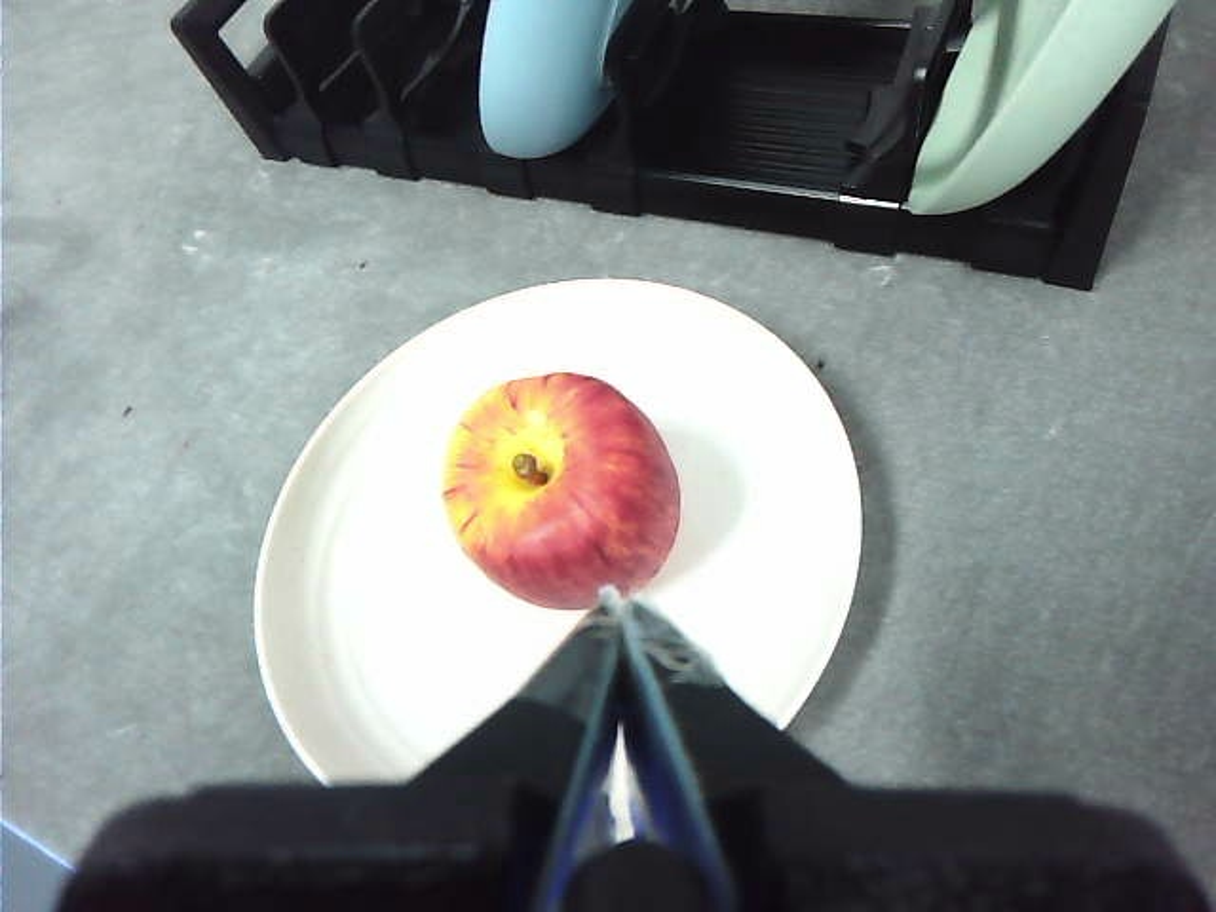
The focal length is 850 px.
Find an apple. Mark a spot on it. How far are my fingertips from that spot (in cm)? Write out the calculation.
Where the fingertips would meet: at (622, 618), depth ≈ 13.4 cm
Apple: at (559, 474), depth ≈ 23.7 cm
Forward = object depth - fingertip depth = 23.7 - 13.4 = 10.3 cm
Right of the fingertips ≈ -1.8 cm
Down from the fingertips ≈ -2.0 cm
Distance = √(forward² + right² + down²) = √(10.3² + (-1.8)² + (-2.0)²) = 10.6 cm
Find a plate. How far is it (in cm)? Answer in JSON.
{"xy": [390, 646], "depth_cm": 28.9}
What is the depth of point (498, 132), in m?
0.314
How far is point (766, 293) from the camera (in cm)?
33.7
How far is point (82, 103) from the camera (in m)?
0.528
